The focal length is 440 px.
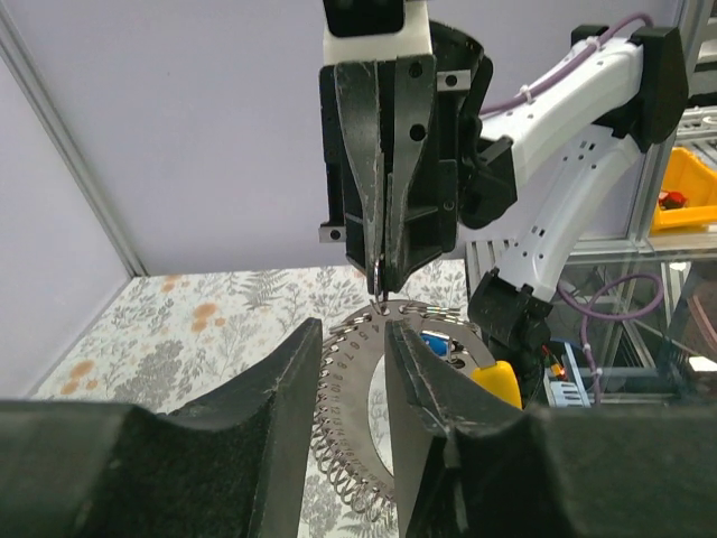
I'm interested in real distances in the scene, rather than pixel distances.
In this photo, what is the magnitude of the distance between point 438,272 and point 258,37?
48.9cm

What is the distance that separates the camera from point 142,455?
34mm

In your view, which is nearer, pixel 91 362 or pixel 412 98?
pixel 412 98

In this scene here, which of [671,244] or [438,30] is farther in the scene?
[671,244]

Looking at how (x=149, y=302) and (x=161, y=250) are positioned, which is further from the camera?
(x=161, y=250)

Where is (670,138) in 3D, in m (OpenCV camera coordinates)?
(0.473, -0.208, 0.657)

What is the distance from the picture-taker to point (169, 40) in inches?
27.39

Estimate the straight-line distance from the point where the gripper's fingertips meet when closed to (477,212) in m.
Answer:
0.22

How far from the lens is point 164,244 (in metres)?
0.95

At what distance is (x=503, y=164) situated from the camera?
1.134ft

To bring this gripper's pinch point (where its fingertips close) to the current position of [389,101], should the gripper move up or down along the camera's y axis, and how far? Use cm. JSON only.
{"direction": "up", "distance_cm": 10.2}

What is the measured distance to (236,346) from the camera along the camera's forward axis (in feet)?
2.35

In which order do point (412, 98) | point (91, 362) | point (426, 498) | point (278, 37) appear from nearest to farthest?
point (426, 498), point (412, 98), point (278, 37), point (91, 362)

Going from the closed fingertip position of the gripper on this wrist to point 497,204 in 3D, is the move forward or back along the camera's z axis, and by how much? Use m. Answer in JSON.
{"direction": "forward", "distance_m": 0.196}

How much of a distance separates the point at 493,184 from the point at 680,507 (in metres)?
0.33

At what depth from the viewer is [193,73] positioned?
72.3 cm

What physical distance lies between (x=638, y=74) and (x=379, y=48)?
31.9 cm

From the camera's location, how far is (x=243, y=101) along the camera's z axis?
2.428 feet

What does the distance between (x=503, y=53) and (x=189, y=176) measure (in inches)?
23.44

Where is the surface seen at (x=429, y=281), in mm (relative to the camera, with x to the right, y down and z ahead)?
(121, 13, 772)

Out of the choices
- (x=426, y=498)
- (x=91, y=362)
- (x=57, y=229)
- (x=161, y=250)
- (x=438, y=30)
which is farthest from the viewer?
(x=161, y=250)

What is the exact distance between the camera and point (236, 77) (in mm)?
717

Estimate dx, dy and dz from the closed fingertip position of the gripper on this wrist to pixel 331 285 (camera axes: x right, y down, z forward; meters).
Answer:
(-0.052, 0.001, 0.663)

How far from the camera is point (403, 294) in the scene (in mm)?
757

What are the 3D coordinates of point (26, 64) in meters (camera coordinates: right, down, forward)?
(-0.571, -0.358, 0.734)

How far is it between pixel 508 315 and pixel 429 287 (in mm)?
275

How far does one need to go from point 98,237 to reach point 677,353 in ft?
3.41
